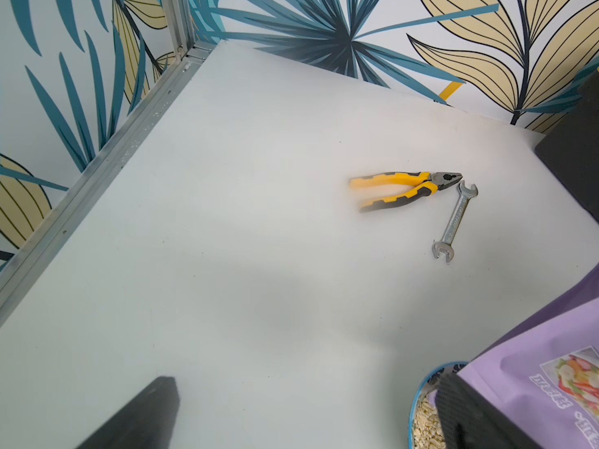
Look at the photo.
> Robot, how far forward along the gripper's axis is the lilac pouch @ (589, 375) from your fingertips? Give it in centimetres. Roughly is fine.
4 cm
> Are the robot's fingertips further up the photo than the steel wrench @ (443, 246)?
Nope
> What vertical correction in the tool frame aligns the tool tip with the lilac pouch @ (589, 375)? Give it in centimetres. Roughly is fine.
Down 5 cm
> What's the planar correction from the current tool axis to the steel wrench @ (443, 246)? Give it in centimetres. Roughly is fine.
Right 18 cm; down 9 cm
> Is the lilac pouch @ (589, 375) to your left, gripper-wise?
Nope
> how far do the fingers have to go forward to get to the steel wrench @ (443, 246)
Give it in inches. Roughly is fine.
10 in
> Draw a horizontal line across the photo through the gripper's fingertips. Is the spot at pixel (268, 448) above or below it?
Below
